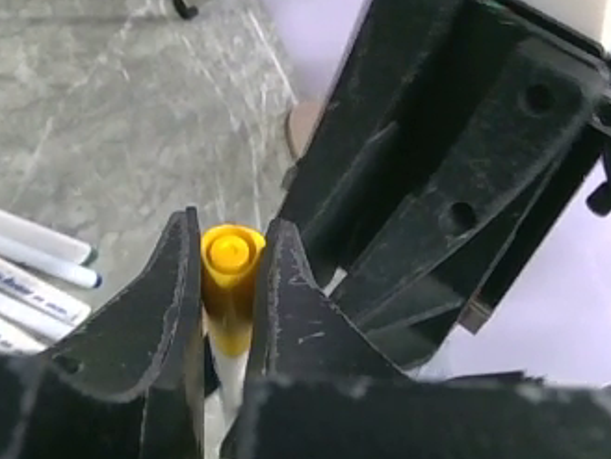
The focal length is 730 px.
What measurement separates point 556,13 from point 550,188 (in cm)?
4.8

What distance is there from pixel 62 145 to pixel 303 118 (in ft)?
0.92

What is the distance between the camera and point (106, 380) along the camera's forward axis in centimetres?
7.2

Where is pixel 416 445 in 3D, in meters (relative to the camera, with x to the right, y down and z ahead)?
(0.005, 0.009, 0.033)

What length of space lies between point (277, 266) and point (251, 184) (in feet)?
1.49

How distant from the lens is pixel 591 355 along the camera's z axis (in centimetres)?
74.3

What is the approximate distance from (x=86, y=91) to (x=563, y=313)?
52.3 centimetres

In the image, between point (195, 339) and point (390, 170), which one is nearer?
point (195, 339)

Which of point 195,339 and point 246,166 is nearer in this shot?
point 195,339

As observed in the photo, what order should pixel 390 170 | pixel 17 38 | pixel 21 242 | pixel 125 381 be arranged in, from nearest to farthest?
pixel 125 381 < pixel 390 170 < pixel 21 242 < pixel 17 38

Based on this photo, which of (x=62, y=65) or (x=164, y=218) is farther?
(x=164, y=218)

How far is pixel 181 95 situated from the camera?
51.6 centimetres

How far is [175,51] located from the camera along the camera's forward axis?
52.8 centimetres

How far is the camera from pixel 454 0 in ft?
0.57

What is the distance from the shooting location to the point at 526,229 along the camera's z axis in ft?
0.69

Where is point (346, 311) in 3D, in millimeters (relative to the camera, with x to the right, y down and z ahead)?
(10, 19, 180)

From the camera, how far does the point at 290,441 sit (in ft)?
0.11

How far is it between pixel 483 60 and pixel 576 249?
0.58 metres

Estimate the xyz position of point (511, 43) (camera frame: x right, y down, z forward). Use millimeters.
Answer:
(50, -45, 175)

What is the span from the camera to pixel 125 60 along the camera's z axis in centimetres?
47.2

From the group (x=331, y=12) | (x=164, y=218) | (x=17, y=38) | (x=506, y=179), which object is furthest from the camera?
(x=331, y=12)

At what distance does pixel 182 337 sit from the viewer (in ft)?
0.29

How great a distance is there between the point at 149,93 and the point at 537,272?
1.439ft
